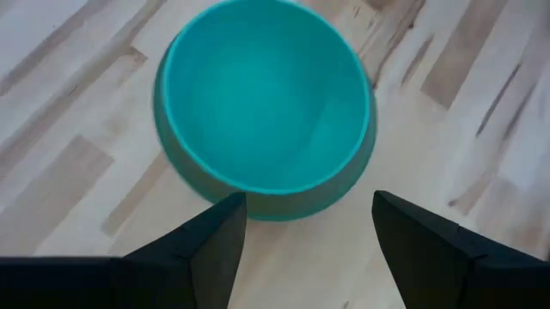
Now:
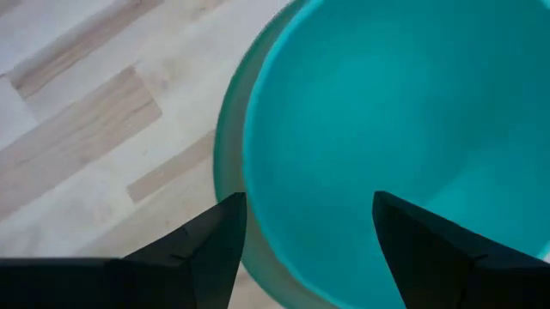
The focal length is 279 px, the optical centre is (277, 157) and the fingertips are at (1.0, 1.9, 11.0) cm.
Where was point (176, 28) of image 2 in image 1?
[107, 97]
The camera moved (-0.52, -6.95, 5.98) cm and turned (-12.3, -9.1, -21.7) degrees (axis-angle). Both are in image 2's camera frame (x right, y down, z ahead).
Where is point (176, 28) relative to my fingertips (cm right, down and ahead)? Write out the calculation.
Match in image 1: (107, 97)
Lens distortion: small
Corrected for the turn = (107, 97) rotated by (12.3, 9.1, 21.7) degrees = (194, -15)
Disparity in y = -15 − 28 = -43 px
Pixels from centre = -15 − 157 = -172 px
Depth = (focal length × move down − pixels from centre × move ahead) ÷ disparity = (279 × (-6.95) − (-172) × 5.98) ÷ (-43) = (-1939.05 − (-1028.56)) ÷ (-43) = -910.49 ÷ (-43) = 21.2 cm
Right of the camera = (x − centre x) × depth ÷ focal length = (176 − 277) × 21.2 ÷ 279 = -7.7 cm
Down from the camera = (y − centre y) × depth ÷ focal length = (28 − 157) × 21.2 ÷ 279 = -9.8 cm
From the fingertips = (right, down, depth) − fingertips = (-7.7, -9.8, 21.2) − (1.0, 1.9, 11.0) = (-8.7, -11.7, 10.2) cm
Would the fingertips close on that exact spot? no
